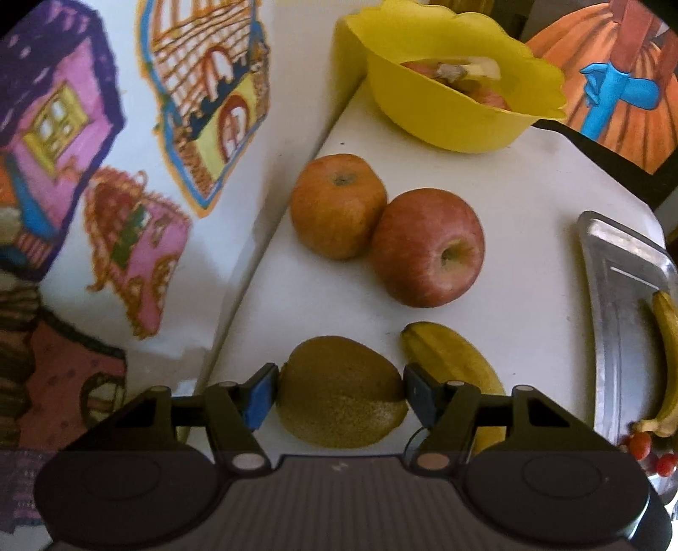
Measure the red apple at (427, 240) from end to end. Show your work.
Actual size ≈ 6.8 cm
Opposite edges: (427, 188), (427, 307)
Size in pixels = 307 - 188 = 119 px
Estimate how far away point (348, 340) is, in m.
0.145
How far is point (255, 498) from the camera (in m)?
0.048
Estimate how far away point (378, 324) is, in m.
0.200
